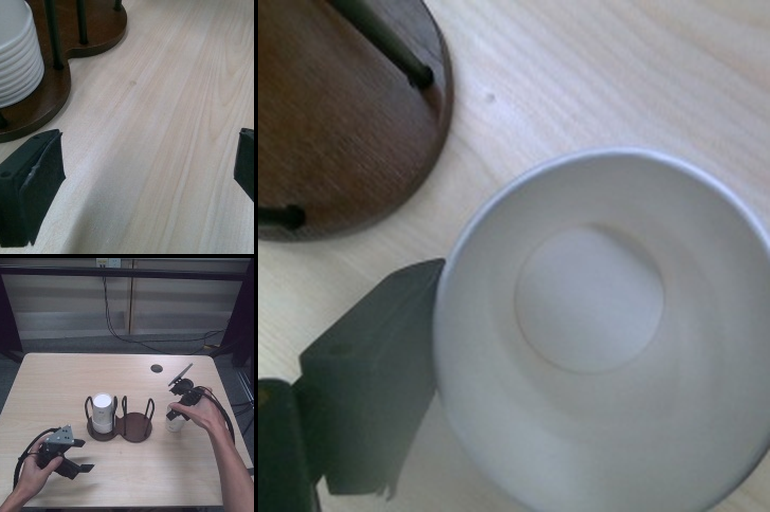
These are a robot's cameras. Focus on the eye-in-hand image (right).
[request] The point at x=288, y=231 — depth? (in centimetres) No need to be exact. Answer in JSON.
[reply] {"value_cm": 17}
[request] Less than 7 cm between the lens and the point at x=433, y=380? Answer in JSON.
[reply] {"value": false}
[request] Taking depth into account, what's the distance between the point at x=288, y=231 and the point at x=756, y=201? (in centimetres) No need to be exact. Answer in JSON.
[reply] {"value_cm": 16}
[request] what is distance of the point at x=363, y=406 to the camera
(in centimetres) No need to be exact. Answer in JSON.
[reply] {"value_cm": 7}
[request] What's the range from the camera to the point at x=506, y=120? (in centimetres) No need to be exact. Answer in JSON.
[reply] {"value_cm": 17}
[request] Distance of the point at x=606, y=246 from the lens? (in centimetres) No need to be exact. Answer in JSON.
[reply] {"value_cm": 15}
